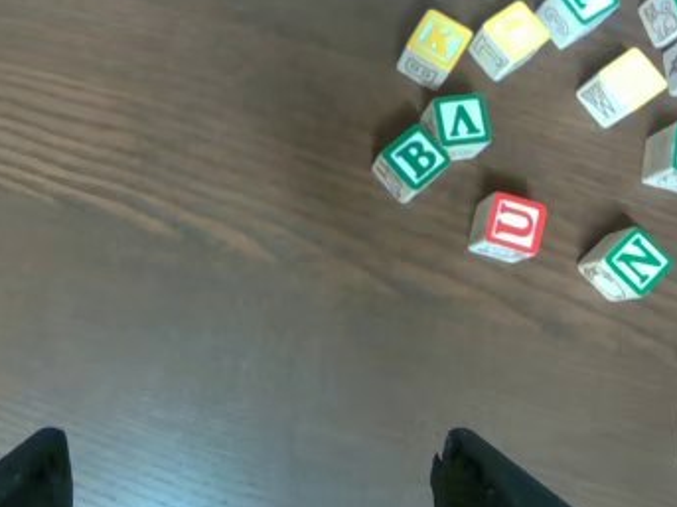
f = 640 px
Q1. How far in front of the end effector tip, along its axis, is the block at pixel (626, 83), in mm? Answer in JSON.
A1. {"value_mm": 304}

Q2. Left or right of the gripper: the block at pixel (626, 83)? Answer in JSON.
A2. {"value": "right"}

